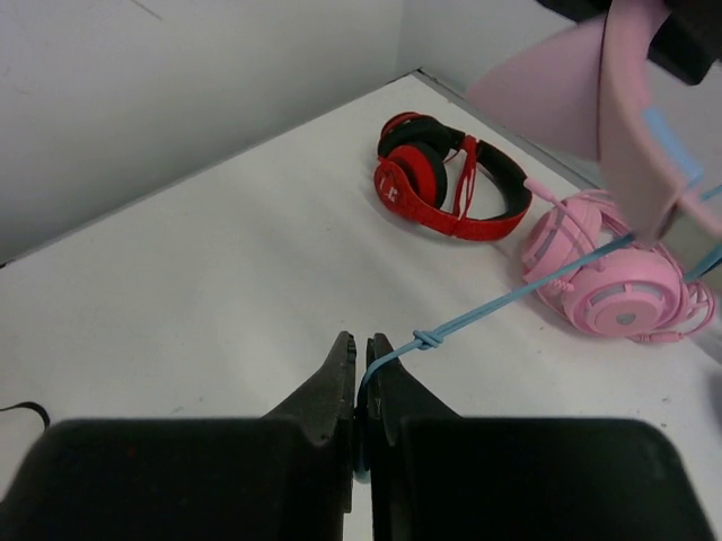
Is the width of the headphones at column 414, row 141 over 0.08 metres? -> yes
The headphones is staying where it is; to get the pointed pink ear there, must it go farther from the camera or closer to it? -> farther
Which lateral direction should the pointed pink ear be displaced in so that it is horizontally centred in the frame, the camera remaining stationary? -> left
